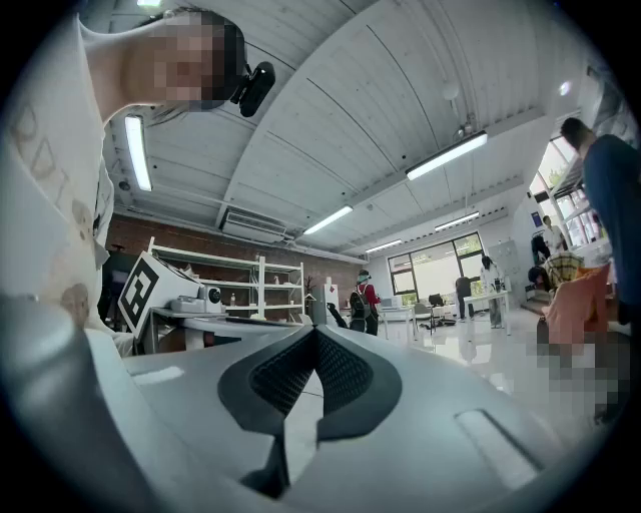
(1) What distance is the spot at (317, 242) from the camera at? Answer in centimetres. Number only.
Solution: 493.9
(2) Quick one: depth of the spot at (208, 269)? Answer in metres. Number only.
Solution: 2.726
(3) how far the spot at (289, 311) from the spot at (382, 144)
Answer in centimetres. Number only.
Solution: 388.7
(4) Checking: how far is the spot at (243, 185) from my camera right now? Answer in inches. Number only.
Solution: 87.8
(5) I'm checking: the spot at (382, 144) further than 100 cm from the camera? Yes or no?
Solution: Yes
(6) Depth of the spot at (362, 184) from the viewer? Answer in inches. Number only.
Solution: 95.2
